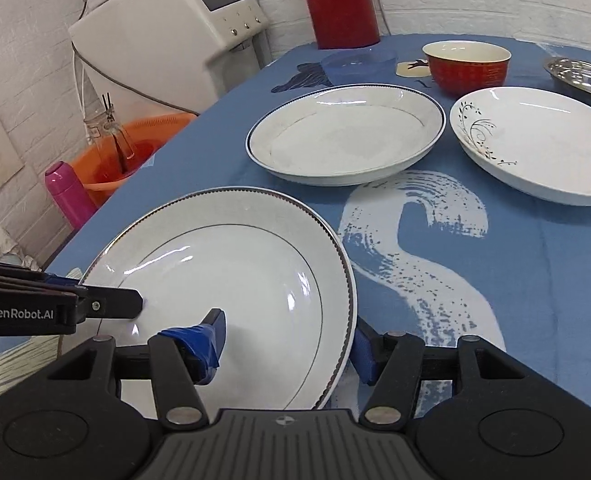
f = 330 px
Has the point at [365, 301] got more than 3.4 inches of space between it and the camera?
Yes.
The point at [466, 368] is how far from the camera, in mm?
It's roughly 71 millimeters from the lens.
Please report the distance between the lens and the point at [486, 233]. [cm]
I'd estimate 19.3 centimeters.
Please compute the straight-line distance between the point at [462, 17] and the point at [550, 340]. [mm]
Just about 715 millimeters.
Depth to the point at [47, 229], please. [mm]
About 760 millimeters from the camera.
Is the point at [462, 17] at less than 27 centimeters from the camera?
No.
